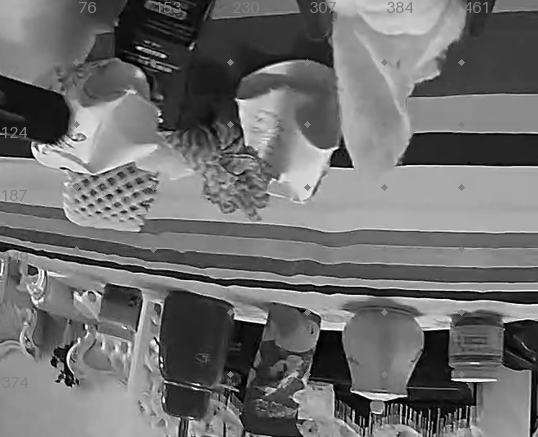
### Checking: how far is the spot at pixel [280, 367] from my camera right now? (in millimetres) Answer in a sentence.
The photo places the spot at pixel [280, 367] at a depth of 860mm.

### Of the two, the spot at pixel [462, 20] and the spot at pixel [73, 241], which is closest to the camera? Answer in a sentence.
Of the spot at pixel [462, 20] and the spot at pixel [73, 241], the one in front from the camera's view is the spot at pixel [462, 20].

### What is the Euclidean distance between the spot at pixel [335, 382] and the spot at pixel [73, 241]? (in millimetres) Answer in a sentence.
The 3D distance between the spot at pixel [335, 382] and the spot at pixel [73, 241] comes to 1973mm.

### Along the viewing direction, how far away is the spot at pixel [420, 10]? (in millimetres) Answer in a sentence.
In this image, the depth of the spot at pixel [420, 10] is roughly 94mm.

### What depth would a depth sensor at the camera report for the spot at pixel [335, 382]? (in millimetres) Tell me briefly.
The spot at pixel [335, 382] is at a depth of 2467mm.

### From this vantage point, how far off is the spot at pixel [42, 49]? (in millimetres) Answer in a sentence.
From where the picture was taken, the spot at pixel [42, 49] is about 242mm away.

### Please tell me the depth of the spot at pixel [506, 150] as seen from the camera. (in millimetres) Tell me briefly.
The spot at pixel [506, 150] sits 305mm from the camera.

